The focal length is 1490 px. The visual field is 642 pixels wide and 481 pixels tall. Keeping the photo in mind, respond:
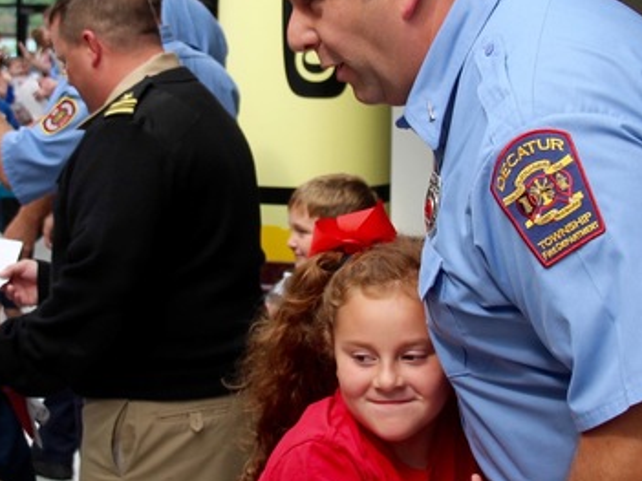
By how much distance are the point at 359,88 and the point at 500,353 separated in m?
0.43

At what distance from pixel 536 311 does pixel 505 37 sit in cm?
33

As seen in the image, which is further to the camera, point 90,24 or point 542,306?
point 90,24

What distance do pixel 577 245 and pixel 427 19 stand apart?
0.43 m

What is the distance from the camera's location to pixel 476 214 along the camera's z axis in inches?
64.6

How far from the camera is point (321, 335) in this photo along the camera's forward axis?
216 centimetres

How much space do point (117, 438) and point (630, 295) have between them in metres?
1.67

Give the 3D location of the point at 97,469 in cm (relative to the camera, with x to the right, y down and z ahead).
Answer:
(-45, 46, 299)

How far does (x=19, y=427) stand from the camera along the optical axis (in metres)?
3.17

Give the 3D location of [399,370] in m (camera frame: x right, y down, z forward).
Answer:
(0.10, 0.17, 1.92)

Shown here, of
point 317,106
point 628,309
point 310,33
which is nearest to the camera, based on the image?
point 628,309

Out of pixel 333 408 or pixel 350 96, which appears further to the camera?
pixel 350 96

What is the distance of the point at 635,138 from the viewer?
1.56 meters

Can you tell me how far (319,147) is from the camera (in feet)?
16.5

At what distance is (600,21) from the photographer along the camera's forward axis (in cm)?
171

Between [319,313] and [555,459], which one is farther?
[319,313]

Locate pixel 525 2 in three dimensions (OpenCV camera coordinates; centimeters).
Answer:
(23, -27, 174)

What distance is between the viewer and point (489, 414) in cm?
173

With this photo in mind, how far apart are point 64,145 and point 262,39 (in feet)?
4.32

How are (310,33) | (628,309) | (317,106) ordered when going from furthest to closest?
1. (317,106)
2. (310,33)
3. (628,309)

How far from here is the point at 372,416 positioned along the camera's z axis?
1916 millimetres

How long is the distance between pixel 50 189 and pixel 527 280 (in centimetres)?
266

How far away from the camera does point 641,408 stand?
1.51 metres
